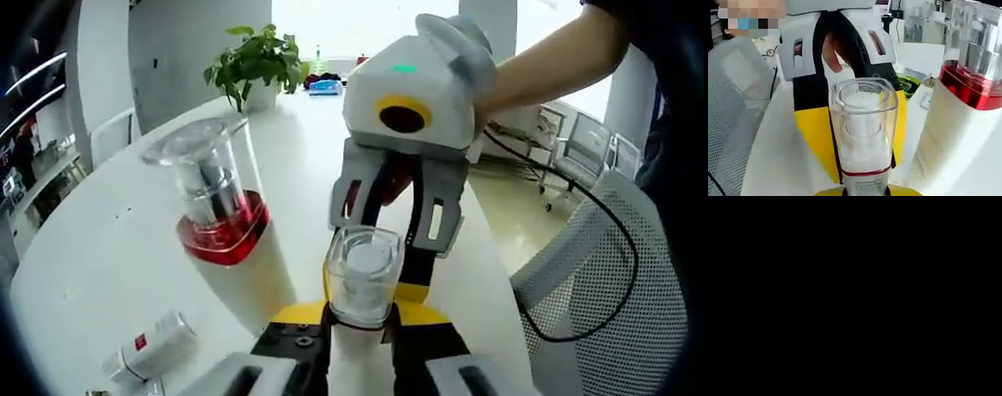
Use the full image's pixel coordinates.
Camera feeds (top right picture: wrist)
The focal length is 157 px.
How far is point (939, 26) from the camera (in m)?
2.821
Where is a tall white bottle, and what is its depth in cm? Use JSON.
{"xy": [969, 100], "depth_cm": 6.2}
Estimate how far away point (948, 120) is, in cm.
7.7
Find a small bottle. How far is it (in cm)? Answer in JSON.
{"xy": [865, 141], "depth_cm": 6.9}
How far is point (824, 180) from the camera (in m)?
0.160
